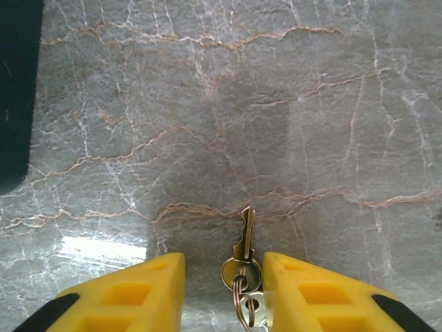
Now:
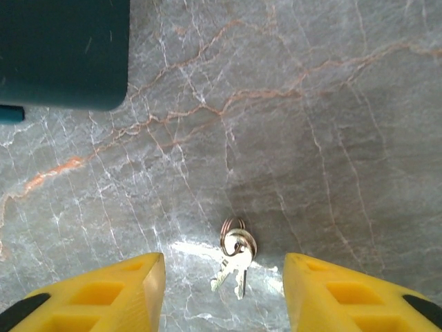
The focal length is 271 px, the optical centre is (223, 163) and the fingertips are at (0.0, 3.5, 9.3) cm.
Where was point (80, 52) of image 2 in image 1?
out of view
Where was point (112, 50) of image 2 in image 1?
[7, 129]
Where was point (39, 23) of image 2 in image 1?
out of view
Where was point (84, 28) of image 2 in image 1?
out of view
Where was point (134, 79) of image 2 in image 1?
[38, 161]
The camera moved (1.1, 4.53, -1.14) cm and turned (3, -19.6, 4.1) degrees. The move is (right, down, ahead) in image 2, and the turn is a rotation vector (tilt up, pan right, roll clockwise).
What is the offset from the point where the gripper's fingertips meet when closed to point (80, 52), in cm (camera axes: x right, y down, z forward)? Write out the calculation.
Match in image 1: out of view, so can't triangulate
Depth by eye: about 9.6 cm
Right of the camera = (x - centre x) * depth / focal length = (80 - 223) * 9.6 / 271 = -5.1 cm
Down from the camera = (y - centre y) * depth / focal length = (52 - 163) * 9.6 / 271 = -3.9 cm
Offset = (right, down, depth) - fingertips = (-5.1, -3.9, 9.6) - (0.0, 3.5, 9.3) = (-5.1, -7.4, 0.3) cm
Between the fingers? no
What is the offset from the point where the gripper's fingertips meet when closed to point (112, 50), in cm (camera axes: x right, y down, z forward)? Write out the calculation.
Match in image 1: (7, 129)
Lens distortion: small
Corrected for the turn = (7, 129) rotated by (-3, 19.6, -4.1) degrees = (129, 158)
Disparity in y = 158 - 50 = 108 px
Pixels from centre = 158 - 163 = -5 px
Depth = (focal length * move down - pixels from centre * move ahead) / disparity = (271 * 4.53 - (-5) * (-1.14)) / 108 = (1227.63 - 5.7) / 108 = 1221.93 / 108 = 11.3 cm
Right of the camera = (x - centre x) * depth / focal length = (112 - 223) * 11.3 / 271 = -4.6 cm
Down from the camera = (y - centre y) * depth / focal length = (50 - 163) * 11.3 / 271 = -4.7 cm
Offset = (right, down, depth) - fingertips = (-4.6, -4.7, 11.3) - (0.0, 3.5, 9.3) = (-4.6, -8.2, 2.0) cm
Between the fingers? no
